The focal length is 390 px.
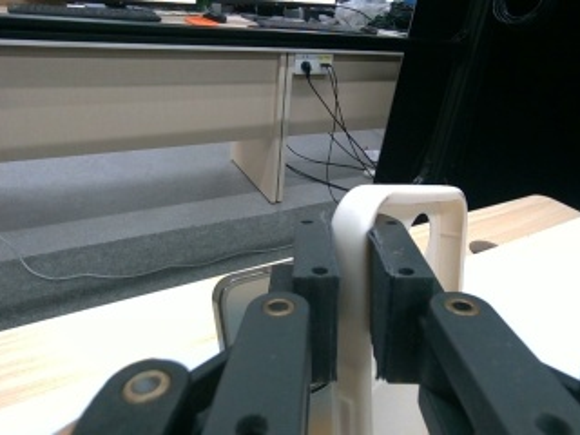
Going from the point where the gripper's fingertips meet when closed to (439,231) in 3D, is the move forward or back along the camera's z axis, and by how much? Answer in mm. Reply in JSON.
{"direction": "forward", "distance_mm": 49}

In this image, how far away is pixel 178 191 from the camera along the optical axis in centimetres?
190.4

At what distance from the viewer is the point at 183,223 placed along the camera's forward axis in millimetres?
1668

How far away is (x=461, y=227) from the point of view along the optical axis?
159 mm

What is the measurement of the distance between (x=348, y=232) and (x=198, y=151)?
2.322m

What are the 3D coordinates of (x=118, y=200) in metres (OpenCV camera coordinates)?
(-0.757, -0.077, 1.791)

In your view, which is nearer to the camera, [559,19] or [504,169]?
[559,19]

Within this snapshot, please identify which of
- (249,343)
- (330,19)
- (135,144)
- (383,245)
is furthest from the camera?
(330,19)

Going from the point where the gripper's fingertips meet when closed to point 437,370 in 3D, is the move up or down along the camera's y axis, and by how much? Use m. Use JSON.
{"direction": "down", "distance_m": 0.020}

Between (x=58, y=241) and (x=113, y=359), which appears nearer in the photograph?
(x=113, y=359)

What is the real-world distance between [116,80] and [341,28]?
962mm

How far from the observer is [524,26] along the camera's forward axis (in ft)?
3.634

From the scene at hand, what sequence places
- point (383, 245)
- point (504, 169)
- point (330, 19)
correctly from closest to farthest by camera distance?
1. point (383, 245)
2. point (504, 169)
3. point (330, 19)

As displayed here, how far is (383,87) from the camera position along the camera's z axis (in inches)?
69.76

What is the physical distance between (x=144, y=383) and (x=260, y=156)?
1.855m

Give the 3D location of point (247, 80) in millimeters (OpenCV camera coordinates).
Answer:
(-161, -525, 1519)

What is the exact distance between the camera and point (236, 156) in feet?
7.088

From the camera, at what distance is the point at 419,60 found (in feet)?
4.357

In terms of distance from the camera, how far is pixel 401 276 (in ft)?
0.246

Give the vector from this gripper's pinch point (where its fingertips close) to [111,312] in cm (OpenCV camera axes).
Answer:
(-17.8, 7.9, 25.3)

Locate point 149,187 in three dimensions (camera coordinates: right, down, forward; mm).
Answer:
(-666, -143, 1917)

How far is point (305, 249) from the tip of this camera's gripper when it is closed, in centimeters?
2.7

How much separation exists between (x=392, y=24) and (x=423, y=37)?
0.598m

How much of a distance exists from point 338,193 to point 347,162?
0.363 metres

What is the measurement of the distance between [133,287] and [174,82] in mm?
723

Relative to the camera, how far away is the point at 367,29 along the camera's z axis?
5.684ft

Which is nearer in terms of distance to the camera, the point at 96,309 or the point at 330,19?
the point at 96,309
